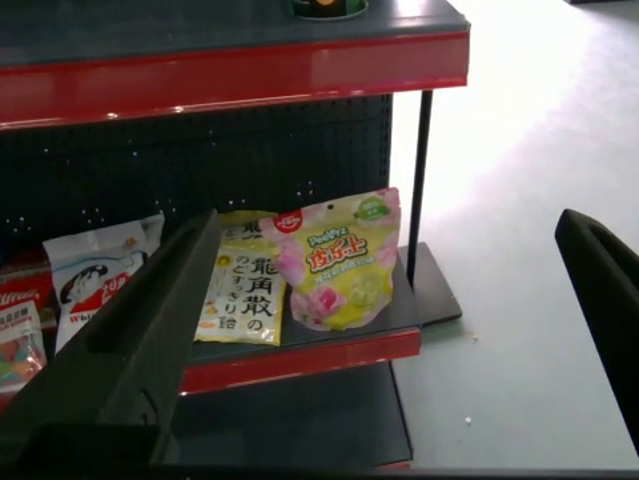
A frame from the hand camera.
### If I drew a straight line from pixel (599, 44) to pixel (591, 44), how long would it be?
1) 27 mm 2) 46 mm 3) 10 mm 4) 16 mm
2

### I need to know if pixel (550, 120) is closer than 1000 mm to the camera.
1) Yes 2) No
2

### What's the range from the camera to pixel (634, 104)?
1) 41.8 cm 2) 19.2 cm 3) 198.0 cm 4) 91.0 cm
3

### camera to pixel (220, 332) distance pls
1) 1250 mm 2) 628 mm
2

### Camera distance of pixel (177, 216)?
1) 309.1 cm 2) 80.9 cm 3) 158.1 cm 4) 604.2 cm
2

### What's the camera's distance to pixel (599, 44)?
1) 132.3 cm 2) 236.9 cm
2

